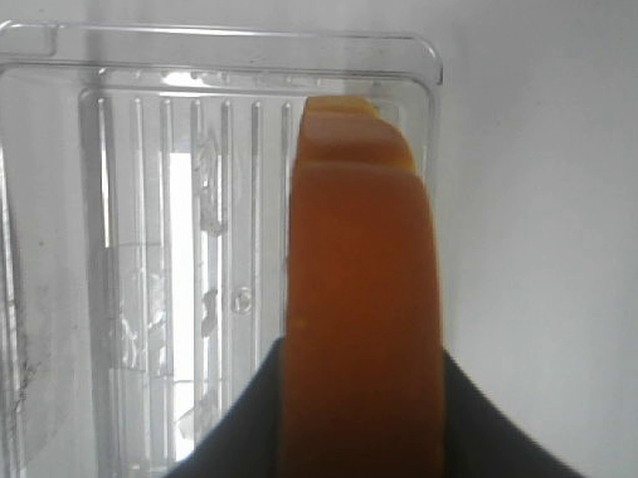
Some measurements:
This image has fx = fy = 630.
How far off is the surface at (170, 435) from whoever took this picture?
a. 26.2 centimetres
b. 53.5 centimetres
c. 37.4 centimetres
a.
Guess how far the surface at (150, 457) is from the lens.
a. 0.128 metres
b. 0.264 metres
b.
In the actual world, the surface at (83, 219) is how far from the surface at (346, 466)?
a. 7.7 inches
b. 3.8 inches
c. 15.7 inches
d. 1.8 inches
a.
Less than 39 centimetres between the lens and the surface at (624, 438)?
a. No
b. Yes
b.
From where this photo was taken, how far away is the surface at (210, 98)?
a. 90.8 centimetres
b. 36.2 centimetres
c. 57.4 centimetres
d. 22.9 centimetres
d.
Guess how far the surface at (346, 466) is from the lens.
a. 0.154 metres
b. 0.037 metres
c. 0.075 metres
c.
